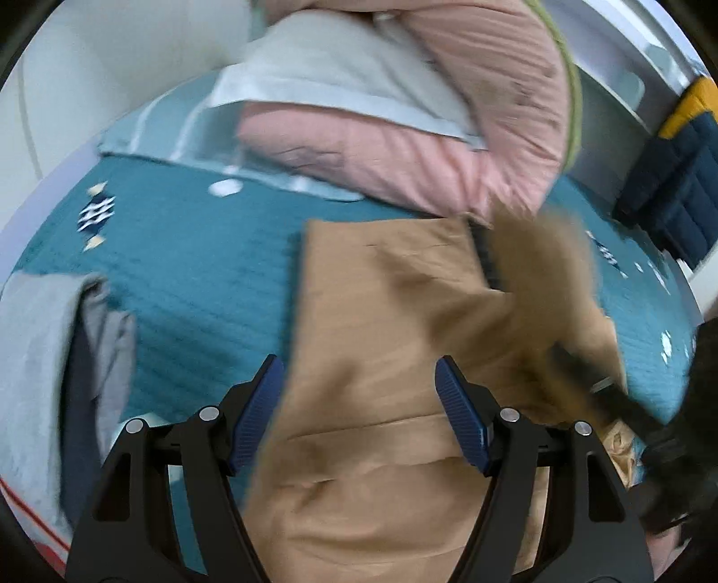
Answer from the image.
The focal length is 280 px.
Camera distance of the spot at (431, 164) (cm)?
Maybe 29.5 cm.
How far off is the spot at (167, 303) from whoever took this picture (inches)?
The depth is 8.5 in.
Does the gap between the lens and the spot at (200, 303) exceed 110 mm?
yes
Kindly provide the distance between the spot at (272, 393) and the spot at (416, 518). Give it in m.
Somewhere around 0.137 m.
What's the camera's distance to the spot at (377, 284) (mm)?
243 mm or so.
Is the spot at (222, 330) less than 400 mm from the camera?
yes
